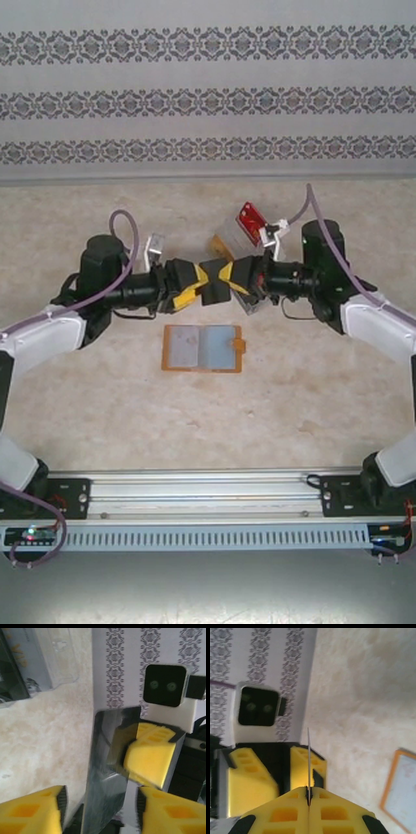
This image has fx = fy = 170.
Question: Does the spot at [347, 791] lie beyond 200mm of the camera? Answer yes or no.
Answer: Yes

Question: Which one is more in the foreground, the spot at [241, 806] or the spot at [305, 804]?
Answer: The spot at [305, 804], I think.

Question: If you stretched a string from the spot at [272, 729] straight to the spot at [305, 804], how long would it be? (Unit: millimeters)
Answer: Looks like 135mm.

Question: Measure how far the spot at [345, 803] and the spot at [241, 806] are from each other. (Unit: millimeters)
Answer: About 75mm apart.

